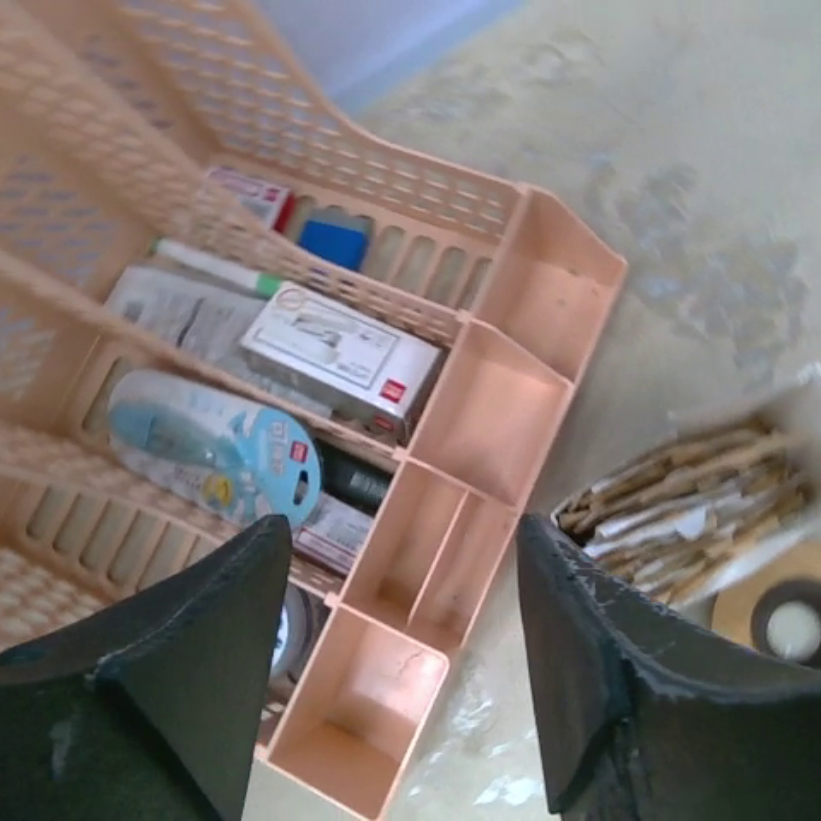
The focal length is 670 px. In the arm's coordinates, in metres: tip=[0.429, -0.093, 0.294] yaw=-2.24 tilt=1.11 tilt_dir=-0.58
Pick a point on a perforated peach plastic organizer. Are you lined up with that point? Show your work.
Perforated peach plastic organizer: at (60, 129)
Where the gripper would land if lowered vertically: (492, 570)
Offset right in the picture ≈ -0.208 m
Offset up in the picture ≈ 0.221 m
Picture right, in the arm's axes = (cos(yaw), sin(yaw)) = (cos(-2.24), sin(-2.24)) = (-0.620, -0.784)
Picture up, in the arm's axes = (-sin(yaw), cos(yaw)) = (0.784, -0.620)
Move = offset right × picture right + offset up × picture up = -0.208 × (-0.620, -0.784) + 0.221 × (0.784, -0.620) = (0.302, 0.026) m
Goal = tip + move = (0.429, -0.093) + (0.302, 0.026) = (0.731, -0.067) m
Length of the move = √(0.302² + 0.026²) = 0.303 m
Lined up (within 0.02 m)? 0.303 ≥ 0.02, so no
